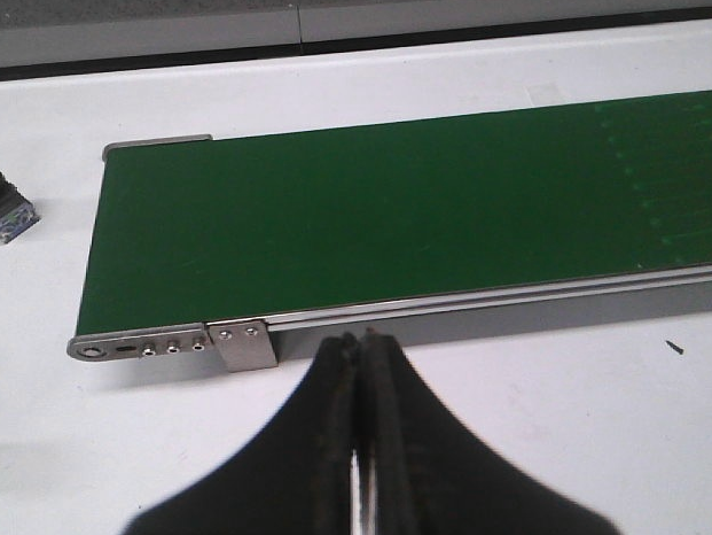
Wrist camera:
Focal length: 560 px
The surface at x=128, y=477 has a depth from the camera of 35.5 centimeters.
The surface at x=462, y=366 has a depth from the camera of 38.9 centimeters.
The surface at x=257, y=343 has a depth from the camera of 35.6 centimeters.
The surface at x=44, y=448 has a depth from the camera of 36.6 centimeters.
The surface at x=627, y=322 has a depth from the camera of 40.4 centimeters.
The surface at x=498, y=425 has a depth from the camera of 36.7 centimeters.
